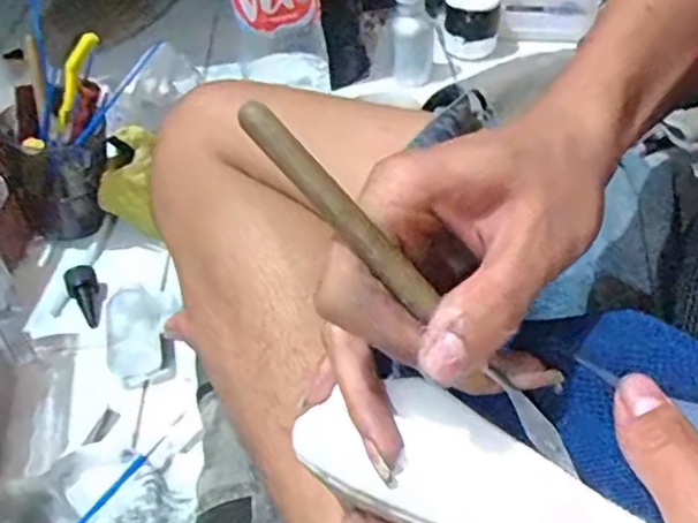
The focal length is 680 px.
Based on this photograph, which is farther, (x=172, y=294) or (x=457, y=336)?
(x=172, y=294)

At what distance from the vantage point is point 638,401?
0.691ft

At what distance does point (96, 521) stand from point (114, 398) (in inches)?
4.08

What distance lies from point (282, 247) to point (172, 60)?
399mm

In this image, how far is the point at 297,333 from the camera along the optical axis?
35.8cm

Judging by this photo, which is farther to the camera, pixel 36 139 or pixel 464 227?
pixel 36 139

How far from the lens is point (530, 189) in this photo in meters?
0.222

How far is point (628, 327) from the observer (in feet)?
0.781

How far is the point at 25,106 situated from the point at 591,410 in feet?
1.733

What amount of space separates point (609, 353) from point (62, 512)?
0.346 meters

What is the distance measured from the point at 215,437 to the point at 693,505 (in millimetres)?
308

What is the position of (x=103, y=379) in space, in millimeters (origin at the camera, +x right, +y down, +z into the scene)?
(-183, 88, 510)

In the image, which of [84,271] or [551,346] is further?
[84,271]

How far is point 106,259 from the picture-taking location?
61.2cm

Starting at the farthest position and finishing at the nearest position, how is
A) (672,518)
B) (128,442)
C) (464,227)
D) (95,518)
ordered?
(128,442), (95,518), (464,227), (672,518)

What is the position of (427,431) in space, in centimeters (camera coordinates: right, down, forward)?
(2.7, 5.8, 23.5)

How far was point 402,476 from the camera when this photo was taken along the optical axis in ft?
0.751

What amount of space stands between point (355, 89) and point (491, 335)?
24.75 inches

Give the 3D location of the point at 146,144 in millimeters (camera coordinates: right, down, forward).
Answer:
(-182, -105, 616)

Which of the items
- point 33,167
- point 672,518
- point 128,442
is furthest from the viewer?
point 33,167

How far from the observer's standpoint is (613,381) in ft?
0.734

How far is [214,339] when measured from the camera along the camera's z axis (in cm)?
39.1

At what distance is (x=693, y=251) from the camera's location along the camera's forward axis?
31.1cm
